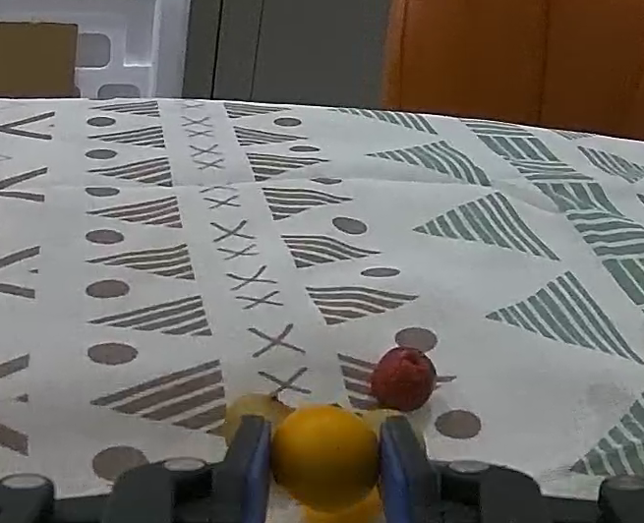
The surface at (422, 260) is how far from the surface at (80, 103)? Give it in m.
0.268 m or so.
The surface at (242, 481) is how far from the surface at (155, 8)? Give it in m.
1.622 m or so.
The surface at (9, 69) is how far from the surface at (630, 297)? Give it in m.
1.526 m or so.
